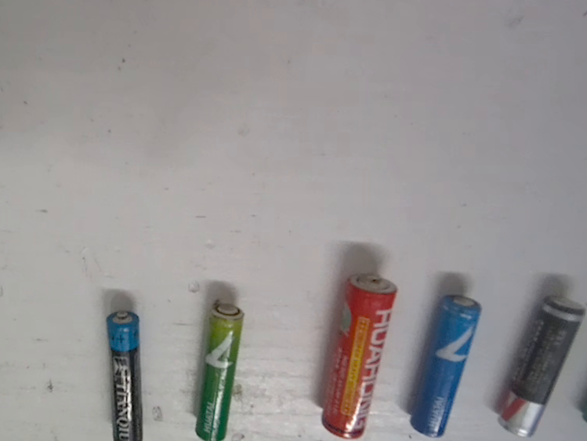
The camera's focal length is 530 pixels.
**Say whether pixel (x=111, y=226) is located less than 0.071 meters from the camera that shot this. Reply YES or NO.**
NO

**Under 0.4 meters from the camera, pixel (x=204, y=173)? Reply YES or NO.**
YES

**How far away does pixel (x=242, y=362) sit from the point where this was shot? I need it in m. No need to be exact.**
0.17 meters

